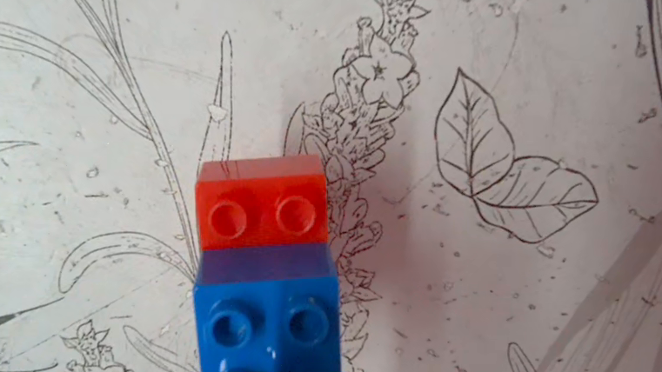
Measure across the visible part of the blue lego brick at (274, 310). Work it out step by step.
Actual size ≈ 3.1 cm
Edge pixels: (195, 313), (339, 308)
Size in pixels = √((339 − 195)² + (313 − 308)²) = 144 px
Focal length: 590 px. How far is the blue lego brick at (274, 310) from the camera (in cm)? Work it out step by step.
Distance = focal length × actual size / size in pixels = 590 × 3.1 / 144 = 12.7 cm
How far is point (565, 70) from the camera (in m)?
0.190
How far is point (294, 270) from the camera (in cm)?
13.1
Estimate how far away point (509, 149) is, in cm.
19.7
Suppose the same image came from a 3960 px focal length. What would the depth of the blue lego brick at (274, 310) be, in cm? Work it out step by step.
Distance = focal length × actual size / size in pixels = 3960 × 3.1 / 144 = 85.2 cm
